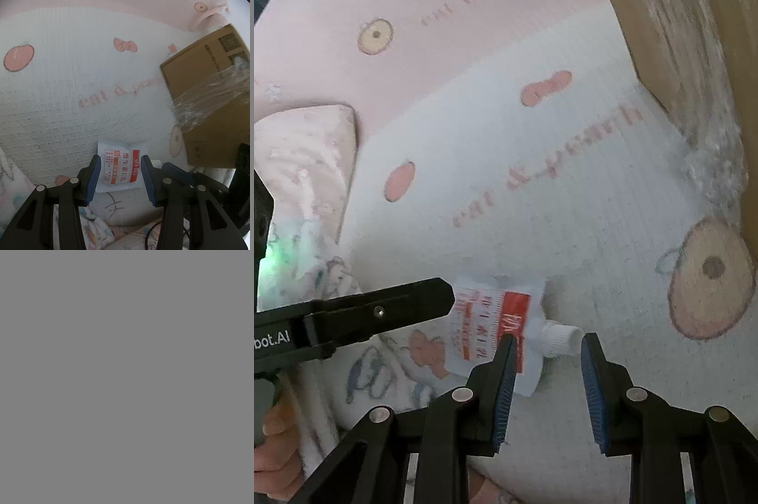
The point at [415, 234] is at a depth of 26.3 centimetres.
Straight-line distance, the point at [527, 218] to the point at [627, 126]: 10.5 centimetres.
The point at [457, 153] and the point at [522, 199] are 10.6 centimetres apart.
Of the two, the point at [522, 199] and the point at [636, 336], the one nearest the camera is the point at [636, 336].
